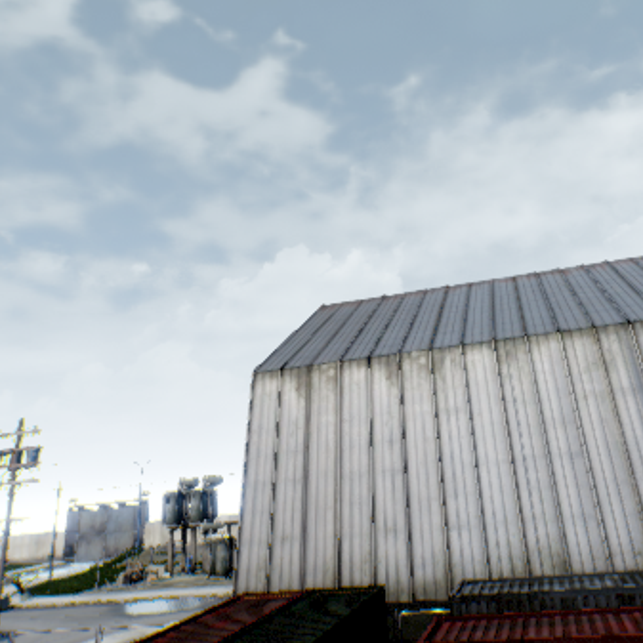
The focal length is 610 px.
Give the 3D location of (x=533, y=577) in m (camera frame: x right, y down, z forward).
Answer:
(6.90, 7.98, 20.70)

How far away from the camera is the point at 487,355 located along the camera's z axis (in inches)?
1068

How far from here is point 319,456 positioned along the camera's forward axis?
92.0 feet

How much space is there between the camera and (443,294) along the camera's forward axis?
38029 millimetres

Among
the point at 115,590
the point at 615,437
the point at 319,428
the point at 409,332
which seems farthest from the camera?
the point at 115,590

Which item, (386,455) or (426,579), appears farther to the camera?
(386,455)

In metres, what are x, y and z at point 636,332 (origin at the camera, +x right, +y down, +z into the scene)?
(13.43, 0.47, 25.22)

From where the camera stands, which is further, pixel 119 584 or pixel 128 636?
pixel 119 584

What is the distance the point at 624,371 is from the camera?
24.8 meters

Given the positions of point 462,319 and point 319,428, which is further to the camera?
point 462,319

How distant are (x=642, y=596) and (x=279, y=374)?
17345 millimetres

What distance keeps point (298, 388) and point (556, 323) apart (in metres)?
12.2

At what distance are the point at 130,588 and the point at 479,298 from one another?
119ft

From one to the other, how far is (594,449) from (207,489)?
136 feet

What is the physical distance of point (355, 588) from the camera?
73.7 feet

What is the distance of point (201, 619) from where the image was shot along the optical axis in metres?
20.6

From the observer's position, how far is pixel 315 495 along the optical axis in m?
27.4

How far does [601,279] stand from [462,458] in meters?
14.6

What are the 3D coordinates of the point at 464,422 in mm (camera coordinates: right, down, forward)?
(6165, 4104, 26360)

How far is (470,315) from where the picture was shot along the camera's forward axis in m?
32.0

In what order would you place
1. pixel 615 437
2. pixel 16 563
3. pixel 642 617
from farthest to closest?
pixel 16 563
pixel 615 437
pixel 642 617

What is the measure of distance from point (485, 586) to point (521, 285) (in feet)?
65.2

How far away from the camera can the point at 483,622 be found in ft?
52.5
